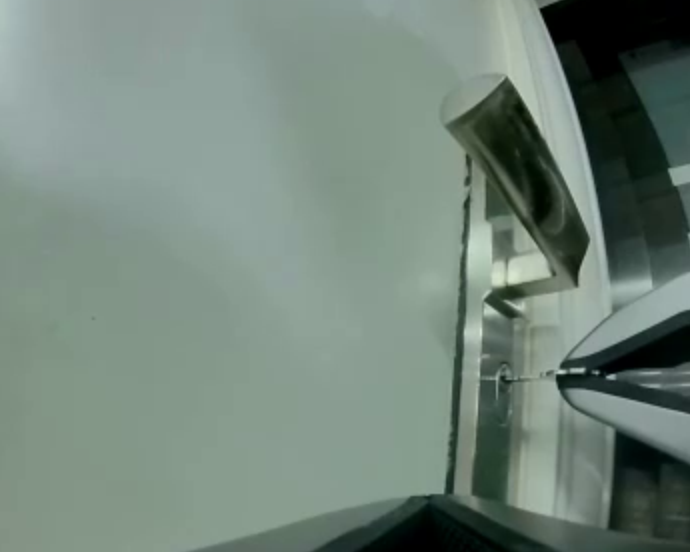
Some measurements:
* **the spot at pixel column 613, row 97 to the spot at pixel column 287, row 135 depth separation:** 0.464 meters.
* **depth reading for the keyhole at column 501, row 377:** 0.151 meters.
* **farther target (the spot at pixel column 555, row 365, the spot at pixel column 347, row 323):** The spot at pixel column 555, row 365.
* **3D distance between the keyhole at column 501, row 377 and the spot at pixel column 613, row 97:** 0.938 meters.
